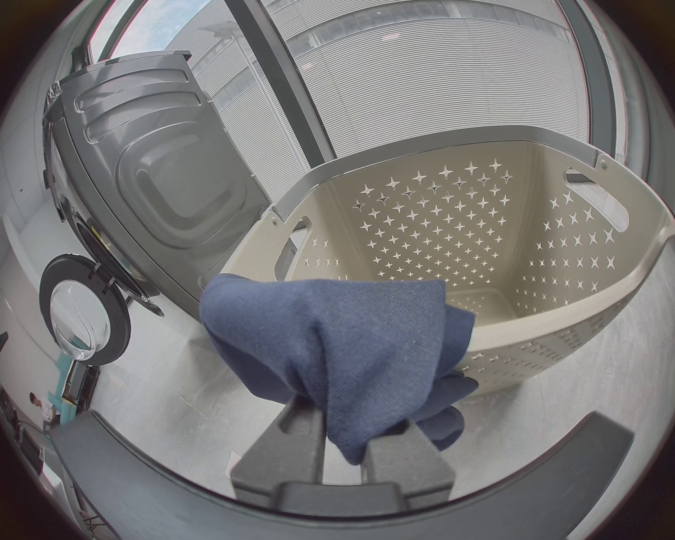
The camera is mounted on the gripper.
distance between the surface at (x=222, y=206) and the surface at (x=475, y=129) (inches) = 19.3
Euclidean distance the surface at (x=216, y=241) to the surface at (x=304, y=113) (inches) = 21.6
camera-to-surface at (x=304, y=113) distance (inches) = 20.7
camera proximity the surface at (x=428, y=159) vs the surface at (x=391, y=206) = surface at (x=428, y=159)
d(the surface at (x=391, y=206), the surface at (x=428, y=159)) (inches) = 3.5
